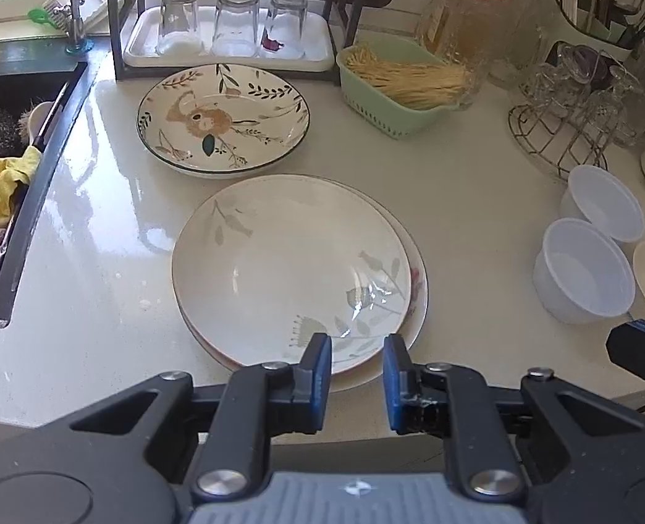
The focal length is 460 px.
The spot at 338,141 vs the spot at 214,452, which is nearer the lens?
the spot at 214,452
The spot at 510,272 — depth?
~0.443 m
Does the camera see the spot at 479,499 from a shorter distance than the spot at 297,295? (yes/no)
yes
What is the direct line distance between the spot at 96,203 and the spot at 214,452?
~0.399 m
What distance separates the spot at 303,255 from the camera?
~0.402 m
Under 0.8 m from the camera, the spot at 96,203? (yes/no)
yes
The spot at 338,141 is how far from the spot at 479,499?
~0.479 m
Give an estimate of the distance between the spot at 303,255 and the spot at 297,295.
~0.039 m
